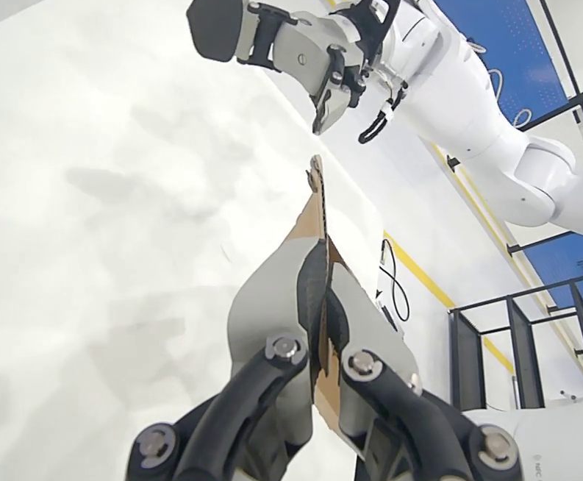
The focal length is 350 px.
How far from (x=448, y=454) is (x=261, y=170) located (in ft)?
1.60

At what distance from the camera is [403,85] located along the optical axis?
0.38 metres

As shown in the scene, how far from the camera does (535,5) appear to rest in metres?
2.22

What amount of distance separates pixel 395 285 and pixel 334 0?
213.4 centimetres

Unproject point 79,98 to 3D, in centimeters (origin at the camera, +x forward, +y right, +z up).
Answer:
(36.4, -20.5, 13.7)

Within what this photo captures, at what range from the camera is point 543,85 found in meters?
2.55

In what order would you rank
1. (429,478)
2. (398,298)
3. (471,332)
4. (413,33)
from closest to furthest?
1. (429,478)
2. (413,33)
3. (398,298)
4. (471,332)

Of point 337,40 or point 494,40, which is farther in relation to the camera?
point 494,40

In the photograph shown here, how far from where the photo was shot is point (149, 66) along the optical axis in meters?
0.44

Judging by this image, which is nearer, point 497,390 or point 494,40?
point 497,390

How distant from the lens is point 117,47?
0.42 m

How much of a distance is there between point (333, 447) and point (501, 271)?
331.2 cm

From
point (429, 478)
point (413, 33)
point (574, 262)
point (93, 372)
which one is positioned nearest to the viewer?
point (429, 478)

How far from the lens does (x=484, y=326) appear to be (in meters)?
2.34

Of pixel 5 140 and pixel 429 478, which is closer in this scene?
pixel 429 478

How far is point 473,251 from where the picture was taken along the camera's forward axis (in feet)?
9.21

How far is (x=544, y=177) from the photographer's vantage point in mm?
455

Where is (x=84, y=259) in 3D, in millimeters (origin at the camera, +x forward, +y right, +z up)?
(315, -177, -16)

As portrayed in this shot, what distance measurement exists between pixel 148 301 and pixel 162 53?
31.5 cm

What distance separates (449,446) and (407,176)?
2.57 m

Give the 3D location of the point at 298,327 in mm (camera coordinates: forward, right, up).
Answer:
(97, 2, -24)

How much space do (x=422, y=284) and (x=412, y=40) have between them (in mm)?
1865

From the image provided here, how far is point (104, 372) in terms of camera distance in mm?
292
